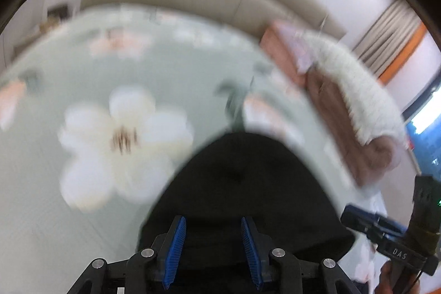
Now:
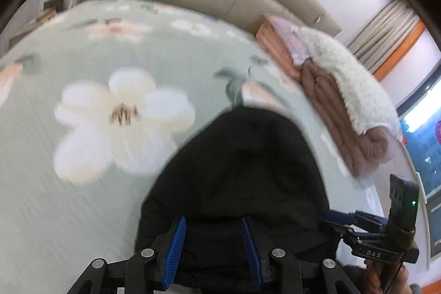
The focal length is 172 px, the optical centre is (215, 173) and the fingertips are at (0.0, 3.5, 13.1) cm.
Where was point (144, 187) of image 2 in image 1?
[144, 212]
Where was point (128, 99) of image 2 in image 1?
[127, 121]
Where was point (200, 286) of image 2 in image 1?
out of view
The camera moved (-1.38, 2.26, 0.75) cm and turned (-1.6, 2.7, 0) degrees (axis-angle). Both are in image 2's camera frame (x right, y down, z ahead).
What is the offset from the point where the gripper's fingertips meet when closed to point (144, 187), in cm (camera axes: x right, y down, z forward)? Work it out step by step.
In image 1: (144, 212)
Lens distortion: too large to triangulate
Depth by eye ≈ 15.4 cm
Right of the camera ≈ -6.8 cm
Down from the camera ≈ 1.3 cm
Offset = (right, down, depth) - fingertips = (-6.8, 1.3, 15.4) - (0.0, 3.5, 13.1) = (-6.8, -2.2, 2.3) cm
Between the fingers? no
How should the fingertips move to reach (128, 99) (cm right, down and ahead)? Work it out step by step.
In image 1: (127, 121)
Lens distortion: too large to triangulate
Depth by eye ≈ 19.2 cm
Right of the camera ≈ -11.6 cm
Down from the camera ≈ -9.9 cm
Offset = (right, down, depth) - fingertips = (-11.6, -9.9, 19.2) - (0.0, 3.5, 13.1) = (-11.6, -13.4, 6.1) cm
Between the fingers? no
